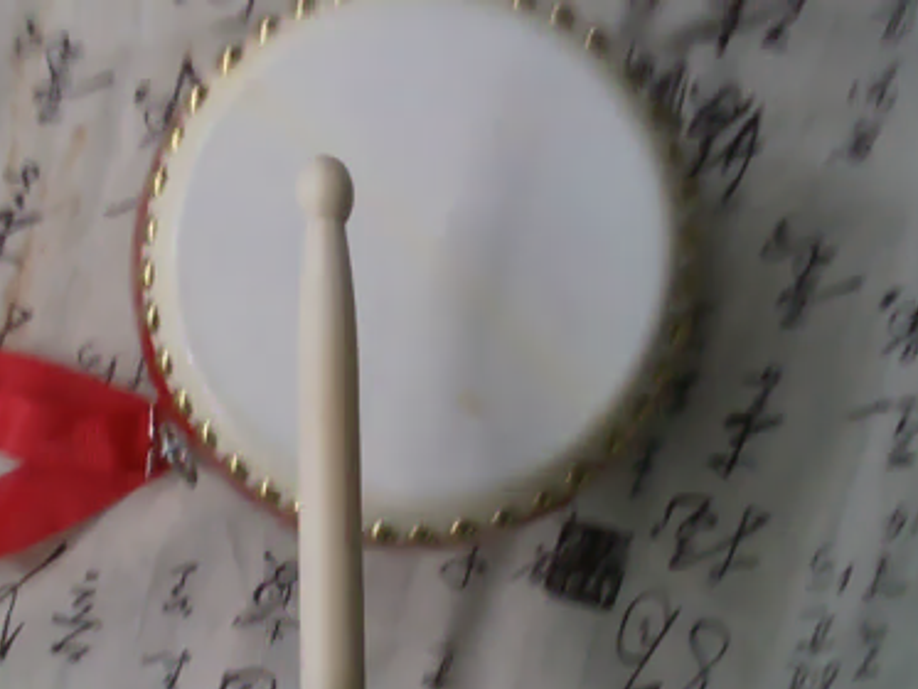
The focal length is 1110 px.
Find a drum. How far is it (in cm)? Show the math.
Position in the image: (488, 126)
Edges: (139, 271), (687, 271)
Apparent size = 687 - 139 = 548 px
Actual size ≈ 16.0 cm
Depth = focal length × actual size / apparent size = 1110 × 16.0 / 548 = 32.4 cm
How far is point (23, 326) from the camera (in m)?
0.437
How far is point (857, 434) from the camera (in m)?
0.434
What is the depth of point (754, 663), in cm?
43.8
